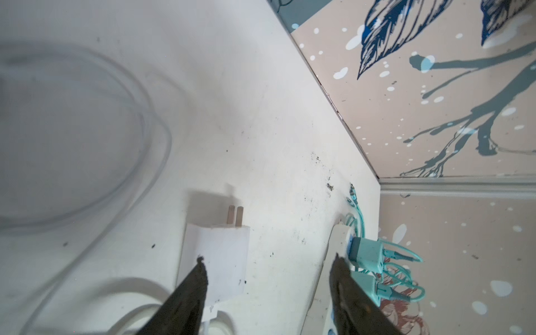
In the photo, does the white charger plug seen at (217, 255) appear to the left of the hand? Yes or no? yes
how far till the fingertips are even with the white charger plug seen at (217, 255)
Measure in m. 0.037 m
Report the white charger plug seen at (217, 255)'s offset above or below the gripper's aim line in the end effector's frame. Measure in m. down: 0.034 m
